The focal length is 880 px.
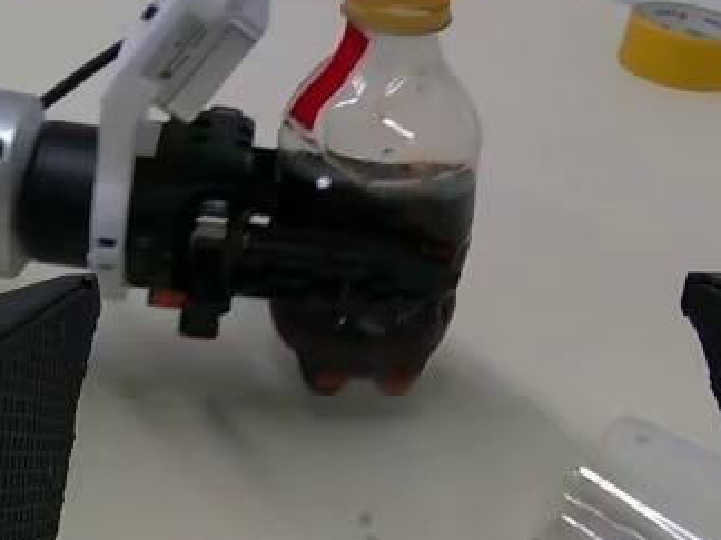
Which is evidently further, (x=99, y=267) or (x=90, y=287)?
(x=99, y=267)

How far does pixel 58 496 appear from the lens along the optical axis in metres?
0.089

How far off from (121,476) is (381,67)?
0.158 m

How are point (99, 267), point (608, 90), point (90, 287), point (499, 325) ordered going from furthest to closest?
point (608, 90) > point (499, 325) > point (99, 267) > point (90, 287)

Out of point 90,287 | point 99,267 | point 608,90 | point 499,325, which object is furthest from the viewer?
point 608,90

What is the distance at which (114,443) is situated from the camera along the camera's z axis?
30.2cm

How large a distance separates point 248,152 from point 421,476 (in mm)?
128

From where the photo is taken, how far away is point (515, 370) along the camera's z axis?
364 mm

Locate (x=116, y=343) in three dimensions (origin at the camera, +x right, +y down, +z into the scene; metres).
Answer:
(-0.095, 0.029, 0.341)

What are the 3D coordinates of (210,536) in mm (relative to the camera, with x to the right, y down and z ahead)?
(-47, 84, 280)

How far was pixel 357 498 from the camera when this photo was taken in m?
0.301

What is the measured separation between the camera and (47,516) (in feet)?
0.277

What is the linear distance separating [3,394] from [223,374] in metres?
0.266

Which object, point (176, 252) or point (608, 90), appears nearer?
point (176, 252)

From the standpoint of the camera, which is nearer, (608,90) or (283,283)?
(283,283)

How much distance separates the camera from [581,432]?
0.340 m

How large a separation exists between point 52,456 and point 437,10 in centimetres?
21.3

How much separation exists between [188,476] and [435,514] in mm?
84

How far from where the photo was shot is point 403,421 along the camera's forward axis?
0.333 metres

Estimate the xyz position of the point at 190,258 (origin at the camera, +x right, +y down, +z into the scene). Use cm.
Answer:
(-5.3, -0.3, 27.0)

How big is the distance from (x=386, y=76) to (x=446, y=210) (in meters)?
0.047

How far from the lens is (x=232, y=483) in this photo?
29.8cm

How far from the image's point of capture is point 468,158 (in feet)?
0.941
